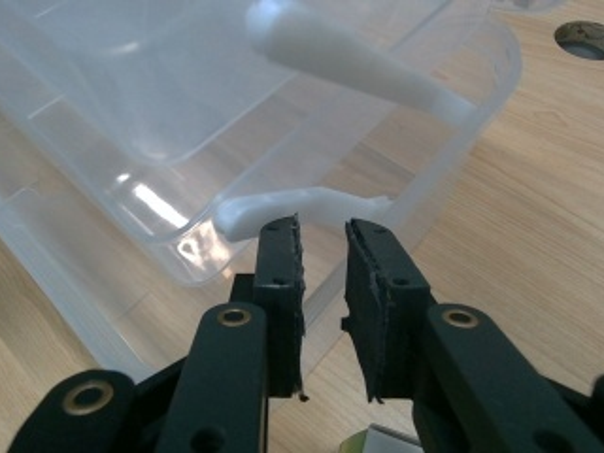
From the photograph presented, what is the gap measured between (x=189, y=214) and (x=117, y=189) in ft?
0.172

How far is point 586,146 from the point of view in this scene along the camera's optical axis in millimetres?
267

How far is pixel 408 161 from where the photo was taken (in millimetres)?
263

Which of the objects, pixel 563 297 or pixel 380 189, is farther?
pixel 380 189

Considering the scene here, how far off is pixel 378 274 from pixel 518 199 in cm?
20.2

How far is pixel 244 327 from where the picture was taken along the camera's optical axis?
6.8 centimetres

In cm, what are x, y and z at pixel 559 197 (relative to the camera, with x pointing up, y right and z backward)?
(1.7, 15.2, -24.7)

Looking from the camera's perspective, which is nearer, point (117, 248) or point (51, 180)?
point (117, 248)

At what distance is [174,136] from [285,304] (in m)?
0.229

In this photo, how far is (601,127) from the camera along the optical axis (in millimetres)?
276

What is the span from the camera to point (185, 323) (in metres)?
0.210

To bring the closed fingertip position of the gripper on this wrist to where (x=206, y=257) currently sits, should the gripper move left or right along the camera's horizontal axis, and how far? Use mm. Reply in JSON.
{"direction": "left", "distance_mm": 57}

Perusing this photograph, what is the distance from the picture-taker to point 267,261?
0.087m

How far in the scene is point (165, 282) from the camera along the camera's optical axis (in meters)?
0.223

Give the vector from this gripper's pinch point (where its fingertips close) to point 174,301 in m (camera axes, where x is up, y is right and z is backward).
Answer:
(-0.034, -0.073, -0.104)

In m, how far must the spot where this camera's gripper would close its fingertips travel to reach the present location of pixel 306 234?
0.123

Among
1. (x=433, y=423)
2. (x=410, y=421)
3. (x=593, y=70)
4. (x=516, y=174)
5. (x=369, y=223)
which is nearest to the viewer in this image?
(x=433, y=423)

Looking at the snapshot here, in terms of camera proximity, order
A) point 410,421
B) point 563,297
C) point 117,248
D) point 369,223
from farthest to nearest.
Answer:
point 117,248
point 563,297
point 410,421
point 369,223

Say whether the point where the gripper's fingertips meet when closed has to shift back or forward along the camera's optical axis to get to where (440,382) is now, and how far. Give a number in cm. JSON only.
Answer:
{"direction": "back", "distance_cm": 4.8}

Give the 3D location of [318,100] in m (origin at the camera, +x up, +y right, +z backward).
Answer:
(0.089, 0.011, -0.293)

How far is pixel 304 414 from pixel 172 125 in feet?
0.669

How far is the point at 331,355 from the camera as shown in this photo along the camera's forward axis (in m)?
0.200

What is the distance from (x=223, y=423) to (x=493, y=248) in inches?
8.44

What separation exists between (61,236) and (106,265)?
0.124 ft

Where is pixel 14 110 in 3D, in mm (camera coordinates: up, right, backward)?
(86, -214, -295)

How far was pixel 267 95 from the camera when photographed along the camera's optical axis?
29.5 cm

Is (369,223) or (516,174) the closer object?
(369,223)
